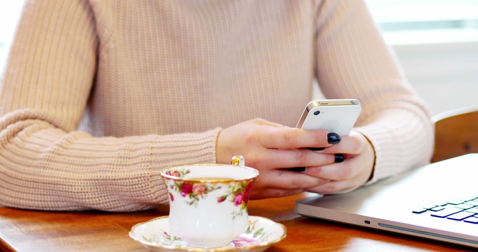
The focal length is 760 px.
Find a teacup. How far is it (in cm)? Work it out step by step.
Position in the image: (209, 201)
Edges: (173, 232), (249, 167)
Size in pixels = √((249 − 173)² + (232 − 167)²) = 100 px
Real size ≈ 8.4 cm
Distance = focal length × real size ÷ size in pixels = 760 × 8.4 ÷ 100 = 63.8 cm
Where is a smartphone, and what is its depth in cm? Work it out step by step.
Position in the image: (329, 118)
Edges: (286, 168), (358, 101)
Size in pixels = √((358 − 286)² + (168 − 101)²) = 98 px
Real size ≈ 9.6 cm
Distance = focal length × real size ÷ size in pixels = 760 × 9.6 ÷ 98 = 74.4 cm
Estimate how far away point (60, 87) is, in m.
0.946
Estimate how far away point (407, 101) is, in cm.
108.0
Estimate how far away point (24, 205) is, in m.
0.833
